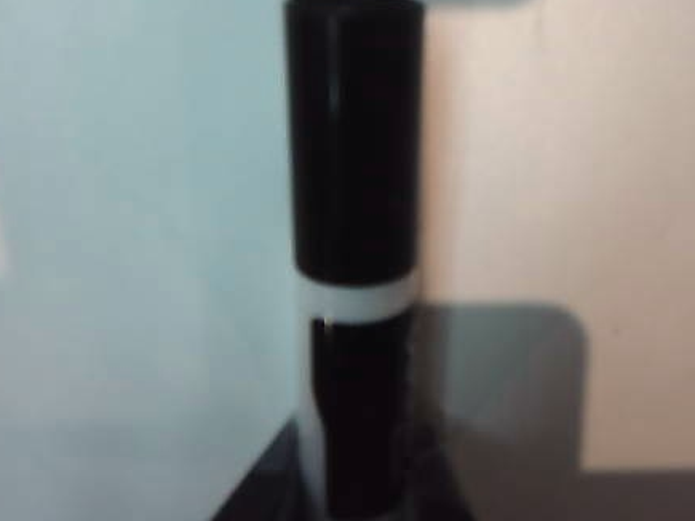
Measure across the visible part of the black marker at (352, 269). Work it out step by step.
True span ≈ 1.3 cm
Edge pixels: (299, 269), (414, 269)
Span in pixels = 414 − 299 = 115 px
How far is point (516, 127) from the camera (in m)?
0.091
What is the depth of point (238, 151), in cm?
9.2
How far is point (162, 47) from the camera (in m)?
0.088
